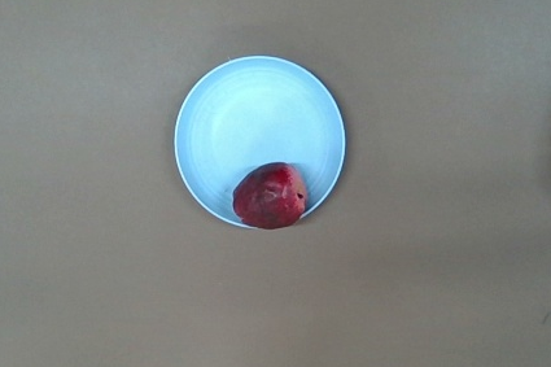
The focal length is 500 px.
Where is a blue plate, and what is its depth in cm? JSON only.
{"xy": [250, 116], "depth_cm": 59.4}
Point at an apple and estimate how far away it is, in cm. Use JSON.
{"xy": [270, 196], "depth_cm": 55.5}
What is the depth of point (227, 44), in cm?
58.4
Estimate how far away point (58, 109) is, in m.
0.610
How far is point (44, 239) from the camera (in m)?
0.644
